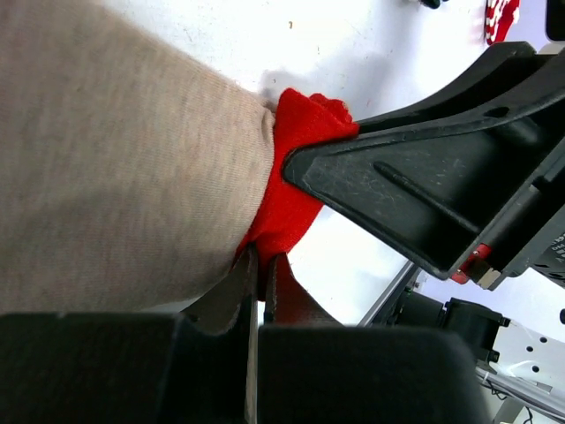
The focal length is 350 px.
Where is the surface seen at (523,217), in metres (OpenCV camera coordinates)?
(0.097, 0.001, 0.136)

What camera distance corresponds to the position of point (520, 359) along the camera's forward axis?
40.8 cm

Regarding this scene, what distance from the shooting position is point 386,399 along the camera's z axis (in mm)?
30

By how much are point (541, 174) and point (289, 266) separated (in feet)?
0.321

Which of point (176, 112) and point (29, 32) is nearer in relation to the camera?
point (29, 32)

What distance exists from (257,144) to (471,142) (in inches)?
3.18

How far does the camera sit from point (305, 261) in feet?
0.731

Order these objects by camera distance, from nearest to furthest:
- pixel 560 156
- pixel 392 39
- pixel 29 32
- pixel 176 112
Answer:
1. pixel 29 32
2. pixel 176 112
3. pixel 560 156
4. pixel 392 39

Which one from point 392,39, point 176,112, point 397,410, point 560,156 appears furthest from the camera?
point 392,39

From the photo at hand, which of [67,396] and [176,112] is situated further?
[176,112]

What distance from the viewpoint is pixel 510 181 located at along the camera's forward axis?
0.129 m

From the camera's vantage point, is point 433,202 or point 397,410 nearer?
point 397,410

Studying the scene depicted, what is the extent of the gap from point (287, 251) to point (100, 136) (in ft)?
0.285

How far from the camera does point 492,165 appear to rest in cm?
13.2

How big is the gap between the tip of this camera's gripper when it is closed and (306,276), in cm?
8.9

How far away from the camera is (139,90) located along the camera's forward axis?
0.296 ft

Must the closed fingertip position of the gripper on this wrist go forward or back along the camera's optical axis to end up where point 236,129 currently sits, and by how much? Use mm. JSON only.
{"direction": "back", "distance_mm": 32}

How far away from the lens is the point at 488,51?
0.164 meters

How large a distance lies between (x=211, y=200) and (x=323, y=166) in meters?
0.044

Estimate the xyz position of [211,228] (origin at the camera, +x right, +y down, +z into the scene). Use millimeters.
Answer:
(-24, 5, 121)

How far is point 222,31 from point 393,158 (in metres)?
0.075

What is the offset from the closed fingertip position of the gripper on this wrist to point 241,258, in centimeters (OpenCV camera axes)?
(-0.9, -0.1, -2.2)

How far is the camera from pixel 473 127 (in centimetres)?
12.3

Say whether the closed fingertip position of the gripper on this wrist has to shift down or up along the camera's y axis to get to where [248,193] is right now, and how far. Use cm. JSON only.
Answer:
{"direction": "up", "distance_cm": 2.5}

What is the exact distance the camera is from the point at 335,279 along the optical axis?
0.285m

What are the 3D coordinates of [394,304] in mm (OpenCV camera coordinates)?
(164, 130, 500)

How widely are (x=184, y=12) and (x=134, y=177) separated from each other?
5.0cm
